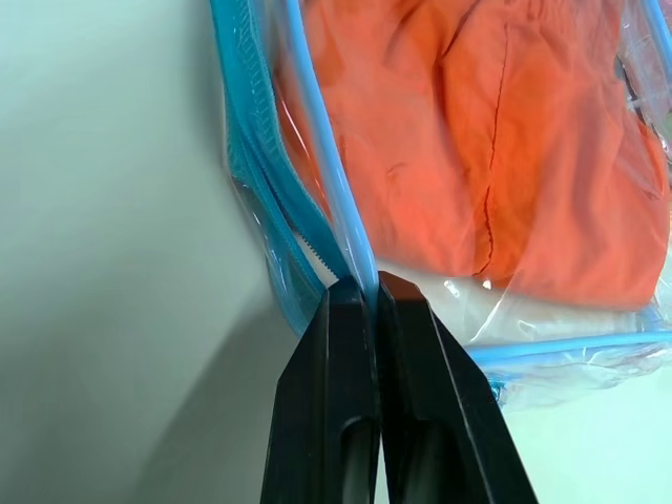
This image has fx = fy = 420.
### Give the pixel coordinates of the cloth. Don't guess: give none if it isn't shown.
(473, 138)

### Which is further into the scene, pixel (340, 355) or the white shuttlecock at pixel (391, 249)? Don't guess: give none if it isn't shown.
none

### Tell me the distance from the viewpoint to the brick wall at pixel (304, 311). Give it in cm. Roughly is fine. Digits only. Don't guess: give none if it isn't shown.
none

